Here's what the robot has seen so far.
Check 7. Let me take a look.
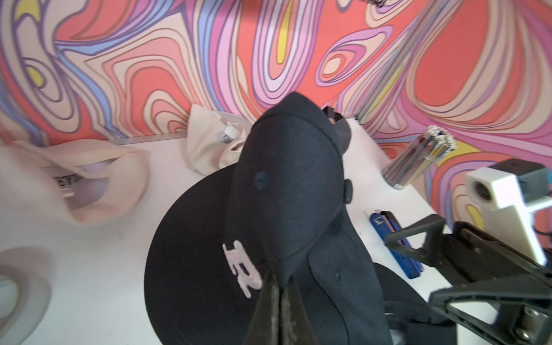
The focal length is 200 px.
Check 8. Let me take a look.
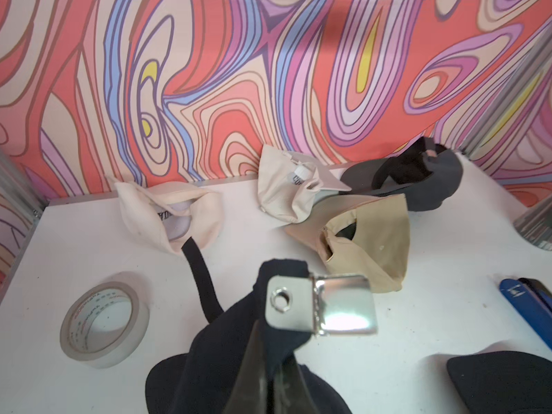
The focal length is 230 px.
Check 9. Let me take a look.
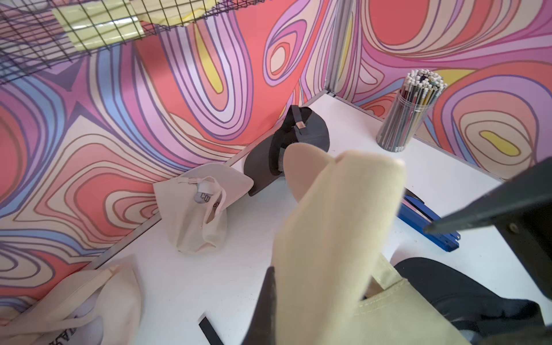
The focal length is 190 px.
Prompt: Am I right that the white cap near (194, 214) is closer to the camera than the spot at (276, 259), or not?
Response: No.

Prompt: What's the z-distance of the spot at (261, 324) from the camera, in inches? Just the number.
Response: 2.5

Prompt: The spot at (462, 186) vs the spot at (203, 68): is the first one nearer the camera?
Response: No.

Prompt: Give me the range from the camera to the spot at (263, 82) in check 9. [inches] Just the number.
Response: 21.3

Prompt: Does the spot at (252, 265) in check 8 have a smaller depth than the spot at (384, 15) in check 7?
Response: Yes.

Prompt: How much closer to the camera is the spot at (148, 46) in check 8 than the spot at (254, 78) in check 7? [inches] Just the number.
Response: 5.9

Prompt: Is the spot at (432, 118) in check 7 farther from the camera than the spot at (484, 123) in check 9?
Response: Yes.

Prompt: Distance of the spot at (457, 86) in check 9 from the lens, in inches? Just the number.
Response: 20.0

